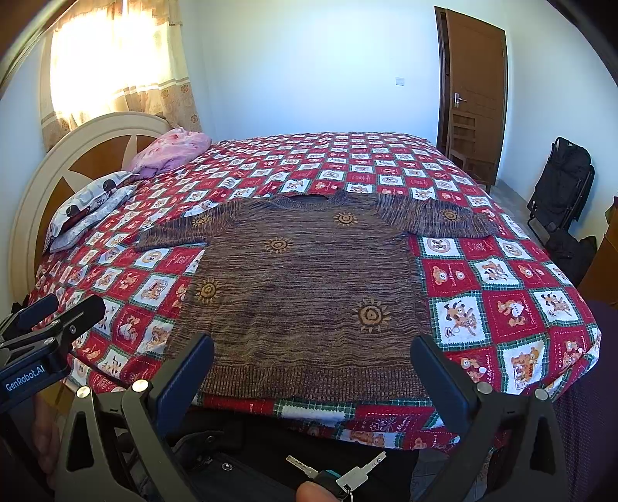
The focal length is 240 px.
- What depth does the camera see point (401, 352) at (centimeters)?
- 27.3 centimetres.
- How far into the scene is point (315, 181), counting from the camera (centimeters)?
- 70.5 centimetres.
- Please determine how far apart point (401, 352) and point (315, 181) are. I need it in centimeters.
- 58.0 centimetres.
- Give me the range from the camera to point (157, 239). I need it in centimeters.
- 53.2 centimetres.
